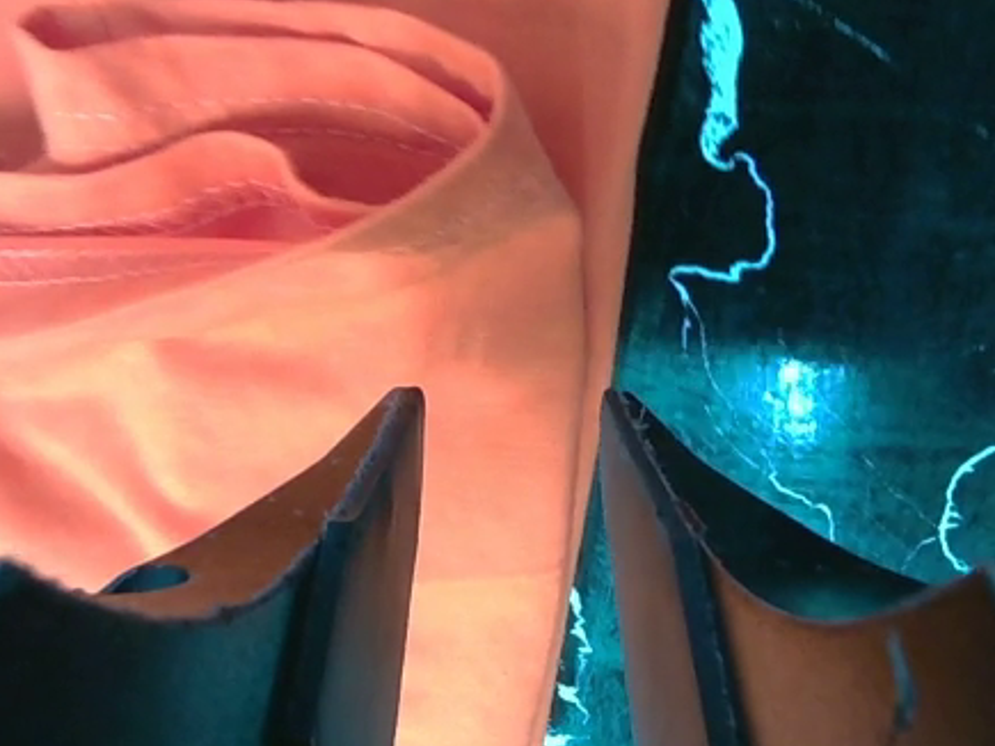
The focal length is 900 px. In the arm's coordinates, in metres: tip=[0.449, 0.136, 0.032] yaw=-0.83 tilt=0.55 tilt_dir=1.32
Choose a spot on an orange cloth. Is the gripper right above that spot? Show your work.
Orange cloth: pixel (218, 58)
Going straight down, the gripper lands at: (523, 385)
Offset right in the picture ~ -0.047 m
Offset up in the picture ~ 0.055 m
Picture right, in the arm's axes = (cos(yaw), sin(yaw)) = (cos(-0.83), sin(-0.83)) = (0.675, -0.738)
Picture up, in the arm's axes = (-sin(yaw), cos(yaw)) = (0.738, 0.675)
Move = offset right * picture right + offset up * picture up = -0.047 * (0.675, -0.738) + 0.055 * (0.738, 0.675) = (0.009, 0.072) m
New position = tip + move = (0.449, 0.136) + (0.009, 0.072) = (0.458, 0.208) m
Distance to move = sqrt(0.009**2 + 0.072**2) = 0.073 m
Lined up (within 0.02 m)? 0.073 >= 0.02, so no
